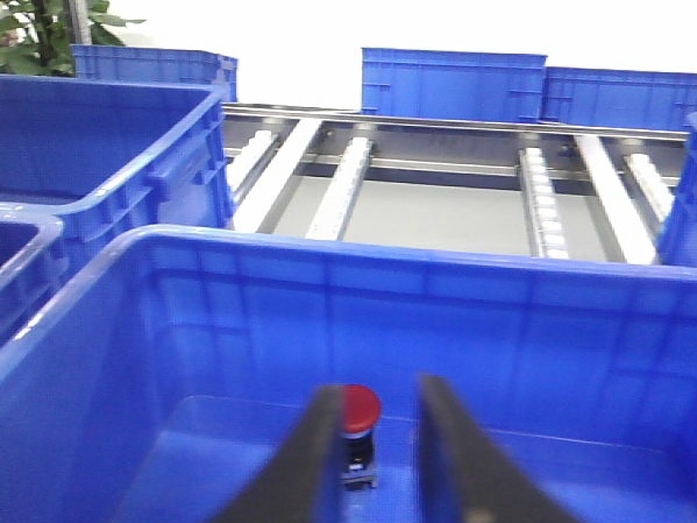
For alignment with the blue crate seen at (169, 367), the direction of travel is left.
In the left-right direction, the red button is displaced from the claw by 8 mm left.
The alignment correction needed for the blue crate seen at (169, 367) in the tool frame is 163 mm left and 163 mm down.
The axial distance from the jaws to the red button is 230 mm.
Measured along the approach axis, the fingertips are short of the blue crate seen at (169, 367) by 299 mm.
